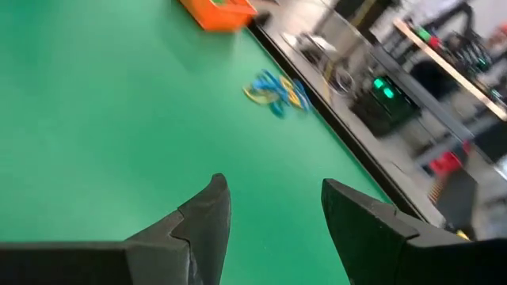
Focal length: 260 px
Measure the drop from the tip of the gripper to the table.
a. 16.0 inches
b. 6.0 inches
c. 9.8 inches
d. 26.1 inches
b
